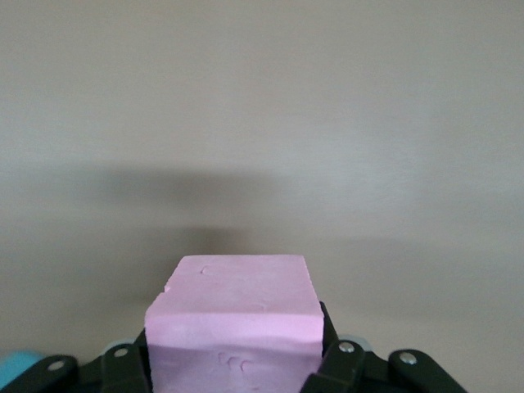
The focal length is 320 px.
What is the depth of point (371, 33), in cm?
27.7
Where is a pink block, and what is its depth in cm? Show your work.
Pixel: (235, 323)
Endpoints: (145, 323), (322, 323)
Size in pixels = 322 − 145 = 177 px
Actual size ≈ 6.3 cm
Depth = focal length × actual size / size in pixels = 320 × 6.3 / 177 = 11.4 cm
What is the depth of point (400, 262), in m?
0.290
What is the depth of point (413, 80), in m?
0.280
